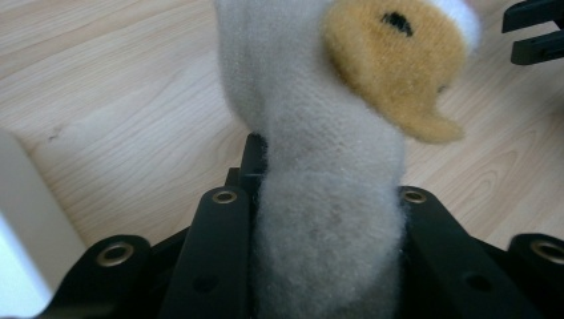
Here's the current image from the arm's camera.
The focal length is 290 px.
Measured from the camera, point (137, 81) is 0.225 m away.
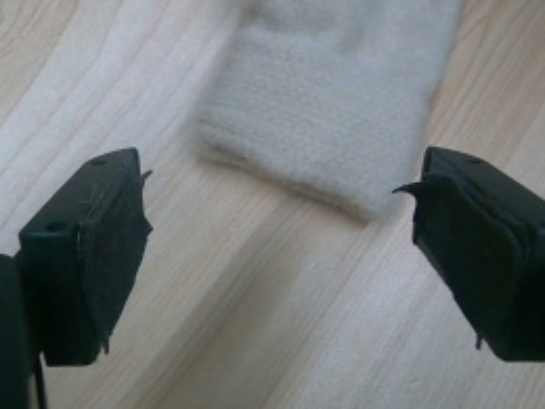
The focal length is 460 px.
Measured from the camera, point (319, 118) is 0.156 m away.
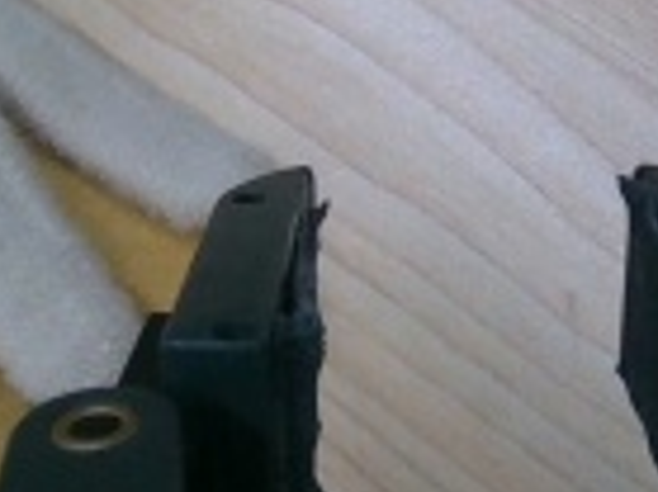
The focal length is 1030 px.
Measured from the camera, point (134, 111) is 0.176 m away.
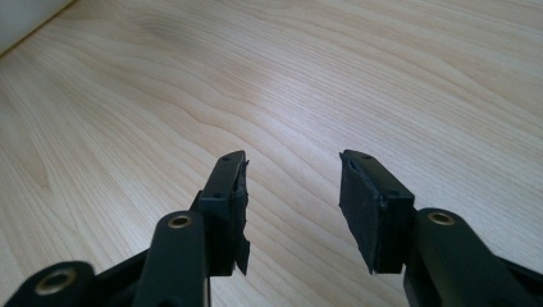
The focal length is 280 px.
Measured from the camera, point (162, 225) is 0.066 m away.
